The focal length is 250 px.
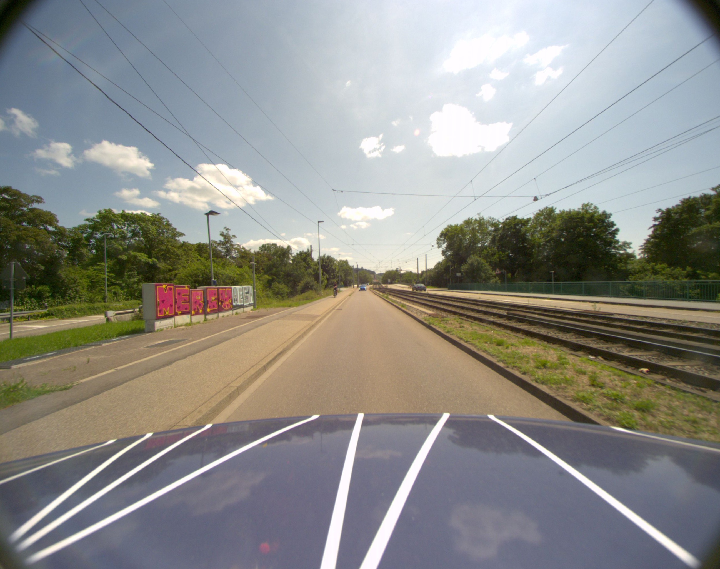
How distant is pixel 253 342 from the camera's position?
687 cm

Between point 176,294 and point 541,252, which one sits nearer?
point 176,294

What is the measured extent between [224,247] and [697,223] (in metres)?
69.6

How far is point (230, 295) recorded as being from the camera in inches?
471

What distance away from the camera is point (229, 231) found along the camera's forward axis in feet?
105

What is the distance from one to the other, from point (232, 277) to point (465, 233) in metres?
53.1

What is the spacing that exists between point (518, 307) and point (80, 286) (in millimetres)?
38388

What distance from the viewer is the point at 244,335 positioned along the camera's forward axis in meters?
7.69

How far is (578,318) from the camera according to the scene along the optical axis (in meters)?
10.8

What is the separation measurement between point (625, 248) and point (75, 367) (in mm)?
63467

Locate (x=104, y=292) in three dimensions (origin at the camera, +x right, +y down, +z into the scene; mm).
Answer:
(-28238, 523, 27800)

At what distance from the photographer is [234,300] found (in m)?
12.3

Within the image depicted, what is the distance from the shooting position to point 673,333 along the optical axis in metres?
7.47

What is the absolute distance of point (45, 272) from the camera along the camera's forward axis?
21491 mm

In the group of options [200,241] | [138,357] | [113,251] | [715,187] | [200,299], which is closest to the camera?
[138,357]

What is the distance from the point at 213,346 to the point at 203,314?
451 cm

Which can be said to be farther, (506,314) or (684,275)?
(684,275)

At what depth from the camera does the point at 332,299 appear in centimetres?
2499

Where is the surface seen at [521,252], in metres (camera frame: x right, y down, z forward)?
(34.94, -7.57, 55.31)

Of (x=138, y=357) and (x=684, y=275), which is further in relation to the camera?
(x=684, y=275)

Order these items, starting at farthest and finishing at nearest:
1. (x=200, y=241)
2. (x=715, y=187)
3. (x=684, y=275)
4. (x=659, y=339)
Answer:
1. (x=200, y=241)
2. (x=715, y=187)
3. (x=684, y=275)
4. (x=659, y=339)

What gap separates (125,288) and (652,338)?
44.7 m

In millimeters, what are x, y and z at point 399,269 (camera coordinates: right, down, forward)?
(11177, -5309, 74385)
